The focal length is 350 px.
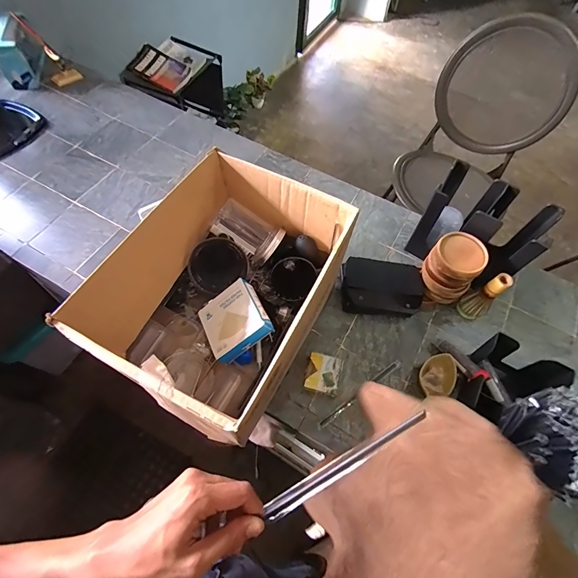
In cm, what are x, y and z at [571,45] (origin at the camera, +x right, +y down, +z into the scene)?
(90.2, -77.8, 110.6)

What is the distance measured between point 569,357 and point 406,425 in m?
0.730

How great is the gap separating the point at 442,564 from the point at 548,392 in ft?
1.146

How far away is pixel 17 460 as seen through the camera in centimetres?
132.1

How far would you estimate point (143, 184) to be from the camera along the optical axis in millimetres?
930

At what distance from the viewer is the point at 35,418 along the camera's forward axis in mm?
1413

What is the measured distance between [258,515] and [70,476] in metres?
1.285

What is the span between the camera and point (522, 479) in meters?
0.273

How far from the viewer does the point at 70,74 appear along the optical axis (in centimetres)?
118.1

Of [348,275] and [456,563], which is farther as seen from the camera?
[348,275]

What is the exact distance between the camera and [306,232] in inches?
27.50

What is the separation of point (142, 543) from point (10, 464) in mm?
1418

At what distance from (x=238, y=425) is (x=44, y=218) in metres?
0.796

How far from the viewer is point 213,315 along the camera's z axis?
2.121 feet

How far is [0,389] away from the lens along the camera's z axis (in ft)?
4.195

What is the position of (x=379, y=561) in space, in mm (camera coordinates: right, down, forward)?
(80, 242, 308)

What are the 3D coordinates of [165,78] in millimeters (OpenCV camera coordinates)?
(-579, -985, 1625)

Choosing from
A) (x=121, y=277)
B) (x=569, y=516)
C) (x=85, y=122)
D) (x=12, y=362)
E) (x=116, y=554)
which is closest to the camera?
(x=116, y=554)

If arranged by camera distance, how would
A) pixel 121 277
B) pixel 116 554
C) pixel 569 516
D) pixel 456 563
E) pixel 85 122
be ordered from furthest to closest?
1. pixel 85 122
2. pixel 569 516
3. pixel 121 277
4. pixel 116 554
5. pixel 456 563

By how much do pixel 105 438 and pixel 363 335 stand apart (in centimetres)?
111.7

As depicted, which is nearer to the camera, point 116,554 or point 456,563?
point 456,563

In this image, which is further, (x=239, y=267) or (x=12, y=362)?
(x=12, y=362)

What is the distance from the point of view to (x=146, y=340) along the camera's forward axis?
0.633m
